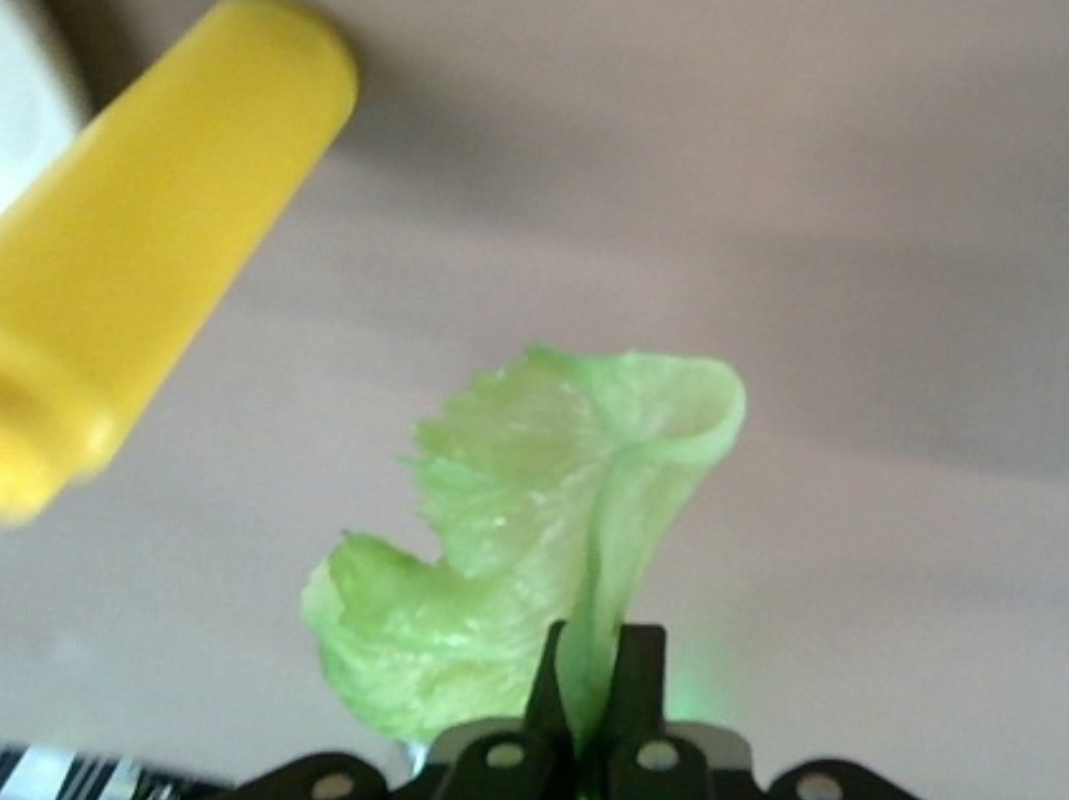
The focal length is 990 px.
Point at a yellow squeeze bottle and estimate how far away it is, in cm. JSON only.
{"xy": [19, 372], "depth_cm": 18.5}
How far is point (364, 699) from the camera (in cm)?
16.3
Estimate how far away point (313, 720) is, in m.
0.679
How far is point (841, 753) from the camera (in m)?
0.563
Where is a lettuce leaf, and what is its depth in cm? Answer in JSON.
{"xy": [559, 463], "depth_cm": 14.9}
